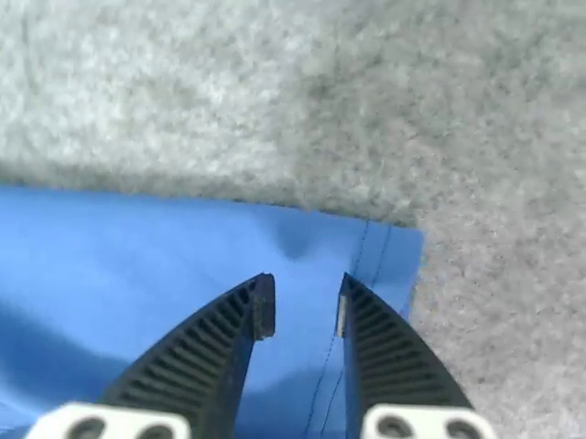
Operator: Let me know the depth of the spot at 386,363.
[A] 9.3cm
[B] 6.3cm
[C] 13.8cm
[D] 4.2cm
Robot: A
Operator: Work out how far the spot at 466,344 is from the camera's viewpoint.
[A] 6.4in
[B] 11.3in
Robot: A
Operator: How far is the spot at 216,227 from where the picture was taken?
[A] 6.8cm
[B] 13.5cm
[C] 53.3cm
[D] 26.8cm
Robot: B
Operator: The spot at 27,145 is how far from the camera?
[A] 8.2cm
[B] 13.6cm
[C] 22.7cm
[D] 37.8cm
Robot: B
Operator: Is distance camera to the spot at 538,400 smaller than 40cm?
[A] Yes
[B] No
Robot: A
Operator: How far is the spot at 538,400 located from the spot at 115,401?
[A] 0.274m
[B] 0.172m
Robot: B
